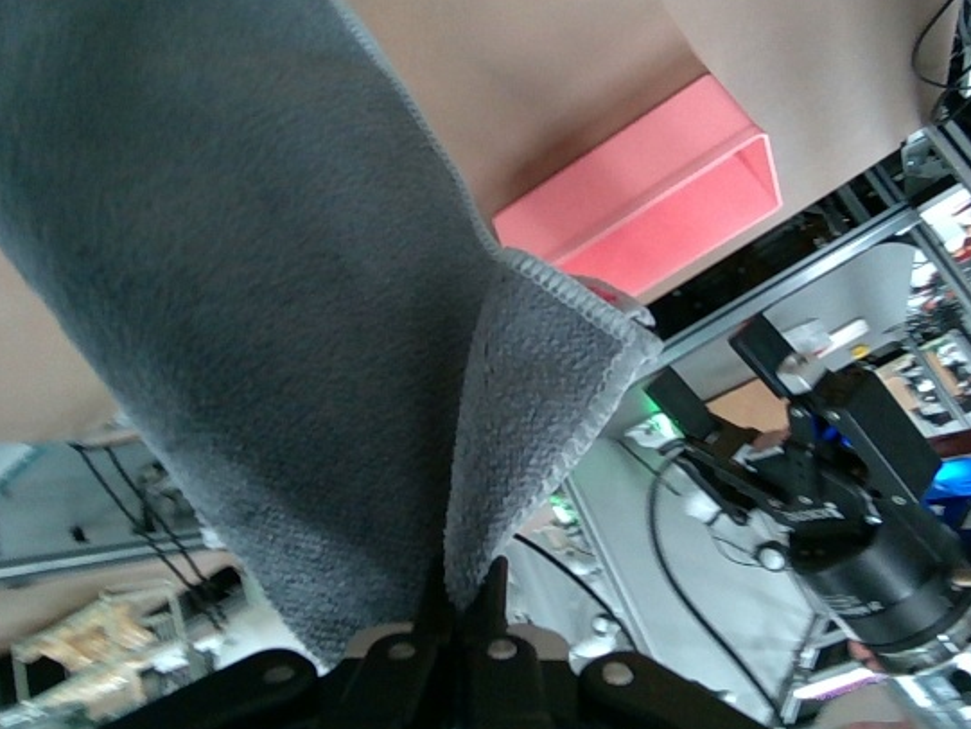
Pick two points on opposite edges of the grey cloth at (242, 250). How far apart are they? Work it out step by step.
True span ≈ 11.2 cm
Endpoints: (105, 379), (407, 97)
Span in pixels = √((407 − 105)² + (379 − 97)²) = 413 px
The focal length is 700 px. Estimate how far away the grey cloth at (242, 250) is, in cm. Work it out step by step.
Distance = focal length × true span ÷ span in pixels = 700 × 11.2 ÷ 413 = 19.0 cm
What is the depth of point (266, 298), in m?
0.167
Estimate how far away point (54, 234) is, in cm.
16.5
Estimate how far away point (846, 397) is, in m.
0.363
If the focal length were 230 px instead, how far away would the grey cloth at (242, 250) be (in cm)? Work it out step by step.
Distance = focal length × true span ÷ span in pixels = 230 × 11.2 ÷ 413 = 6.2 cm
